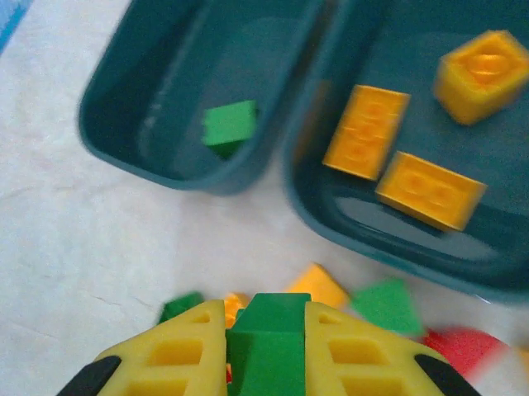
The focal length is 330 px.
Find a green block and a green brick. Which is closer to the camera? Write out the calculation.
Green block: pixel (384, 304), depth ≈ 18.5 cm
Green brick: pixel (180, 305), depth ≈ 24.8 cm
Compare the depths: 18.5 < 24.8
Closer: green block
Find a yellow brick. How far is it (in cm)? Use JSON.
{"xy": [482, 76], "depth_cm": 19.0}
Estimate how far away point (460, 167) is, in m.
0.216
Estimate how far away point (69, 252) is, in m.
0.311
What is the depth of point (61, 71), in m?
0.388
